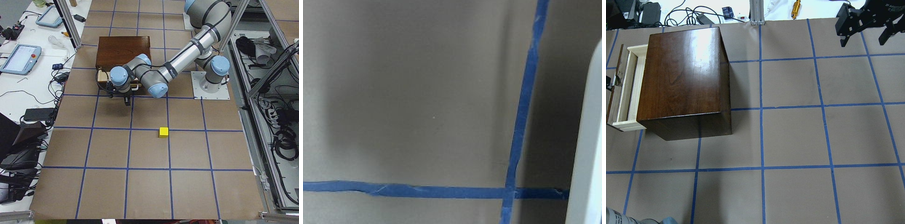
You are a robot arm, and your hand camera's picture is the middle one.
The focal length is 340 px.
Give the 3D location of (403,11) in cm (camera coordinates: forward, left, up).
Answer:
(24.4, 3.5, 7.1)

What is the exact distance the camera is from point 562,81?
285 mm

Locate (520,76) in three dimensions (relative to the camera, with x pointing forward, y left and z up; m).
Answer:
(0.275, -0.056, 0.029)

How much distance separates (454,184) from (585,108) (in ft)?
0.47

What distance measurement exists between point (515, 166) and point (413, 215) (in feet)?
0.31

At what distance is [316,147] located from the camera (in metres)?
0.24

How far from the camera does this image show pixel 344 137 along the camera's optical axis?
0.25 m

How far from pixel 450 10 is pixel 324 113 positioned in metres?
0.12

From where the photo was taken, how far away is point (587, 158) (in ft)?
0.50

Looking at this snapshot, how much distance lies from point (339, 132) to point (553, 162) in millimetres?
182

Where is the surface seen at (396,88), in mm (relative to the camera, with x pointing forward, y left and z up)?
(251, 42, 17)

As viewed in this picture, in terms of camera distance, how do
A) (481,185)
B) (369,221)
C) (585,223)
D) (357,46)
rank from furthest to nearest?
(481,185), (369,221), (357,46), (585,223)

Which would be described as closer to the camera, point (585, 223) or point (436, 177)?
point (585, 223)

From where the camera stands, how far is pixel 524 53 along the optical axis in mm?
272

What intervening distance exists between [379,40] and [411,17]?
1.11 inches

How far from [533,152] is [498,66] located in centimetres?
8.1

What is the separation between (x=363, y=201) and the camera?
25.8 cm

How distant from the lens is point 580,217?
149 millimetres

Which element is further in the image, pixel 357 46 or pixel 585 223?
pixel 357 46

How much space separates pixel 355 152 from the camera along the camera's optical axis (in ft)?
0.82

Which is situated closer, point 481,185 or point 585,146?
point 585,146

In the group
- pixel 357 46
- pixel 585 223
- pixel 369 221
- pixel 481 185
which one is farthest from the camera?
pixel 481 185

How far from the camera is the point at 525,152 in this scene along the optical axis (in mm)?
288
